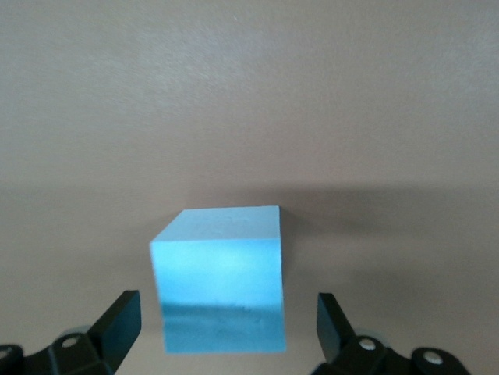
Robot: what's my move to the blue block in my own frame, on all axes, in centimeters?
Left: 0.6 centimetres; up: 3.1 centimetres; back: 2.3 centimetres
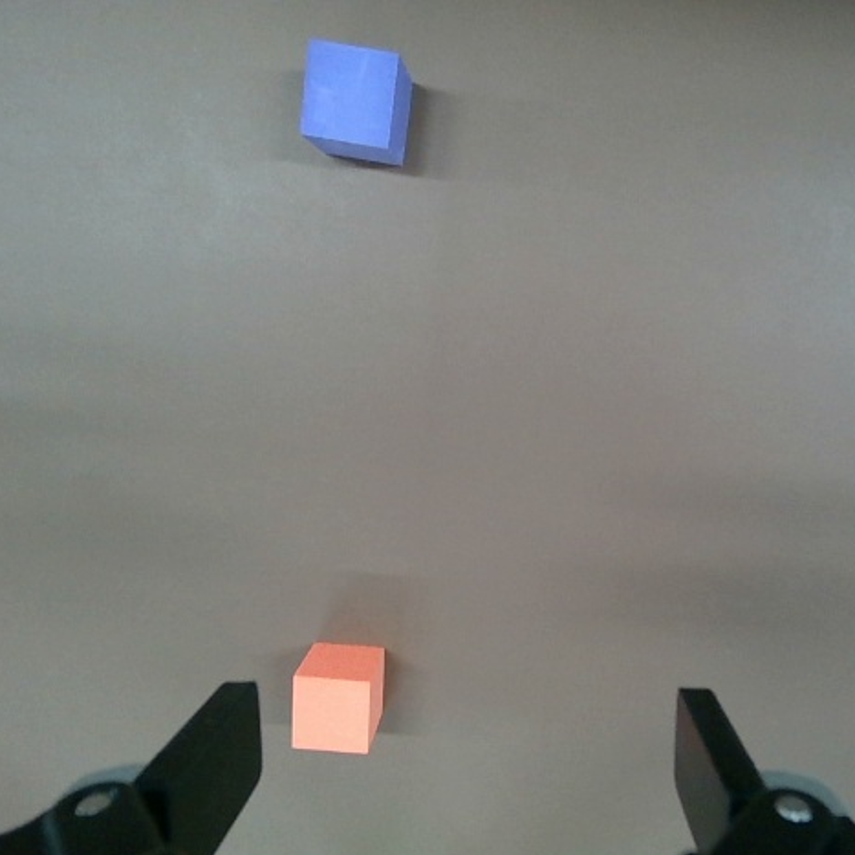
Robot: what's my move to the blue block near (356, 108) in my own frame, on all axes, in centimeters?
Left: 9.5 centimetres; up: 24.4 centimetres; forward: 33.3 centimetres
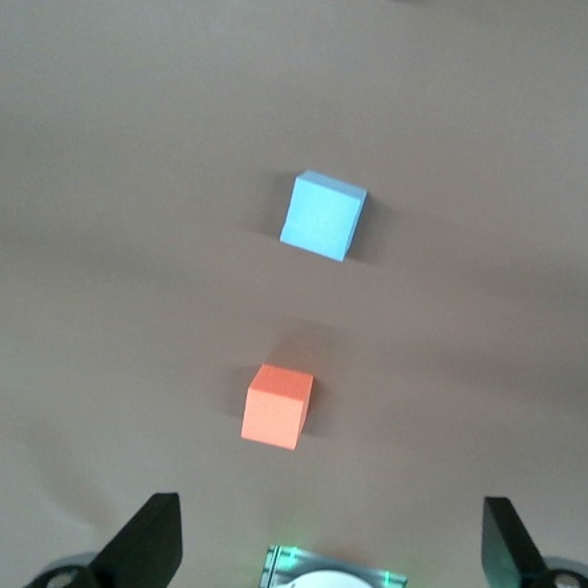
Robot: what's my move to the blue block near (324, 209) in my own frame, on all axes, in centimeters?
Left: 2.8 centimetres; up: 12.4 centimetres; forward: 31.3 centimetres
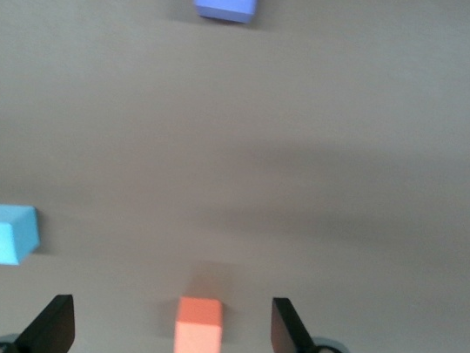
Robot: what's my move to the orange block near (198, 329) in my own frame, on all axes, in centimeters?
Right: 1.5 centimetres; down: 18.0 centimetres; forward: 28.2 centimetres
